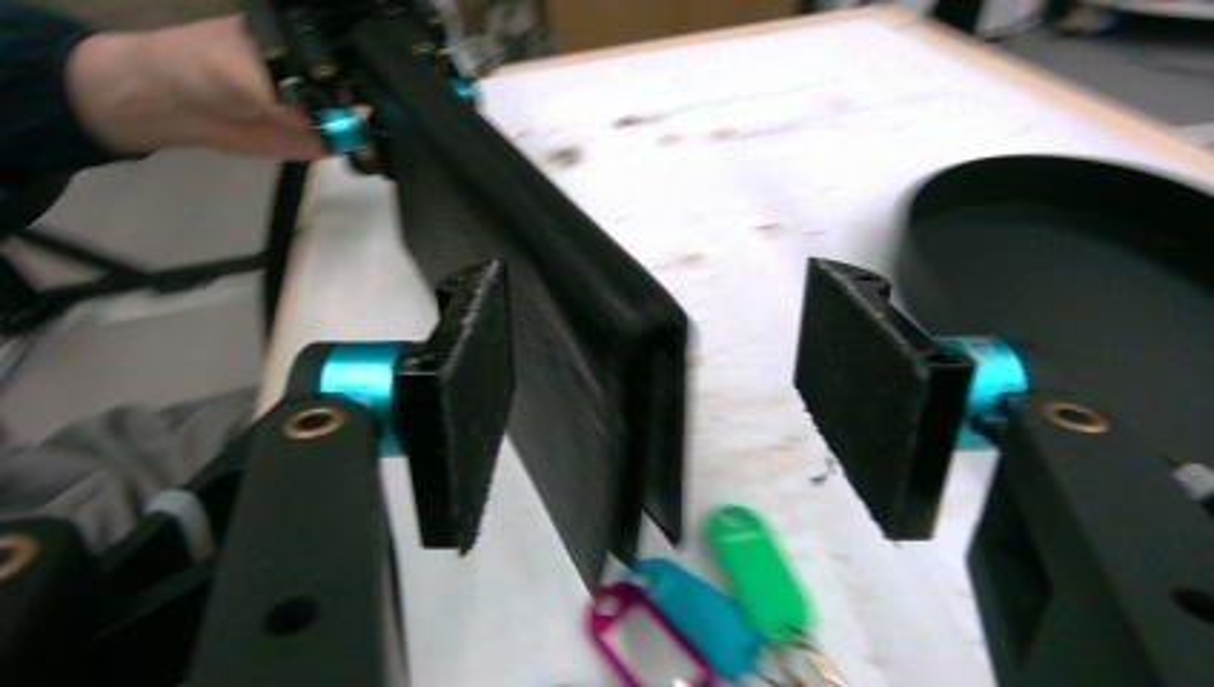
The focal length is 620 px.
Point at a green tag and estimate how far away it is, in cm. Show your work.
Position in the image: (768, 593)
Edges: (722, 511), (799, 642)
Apparent size = √((799 - 722)² + (642 - 511)²) = 152 px
Real size ≈ 4.5 cm
Distance = focal length · real size / apparent size = 620 · 4.5 / 152 = 18.4 cm
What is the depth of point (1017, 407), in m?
0.073
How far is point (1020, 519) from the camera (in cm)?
7.3
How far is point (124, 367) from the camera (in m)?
1.256
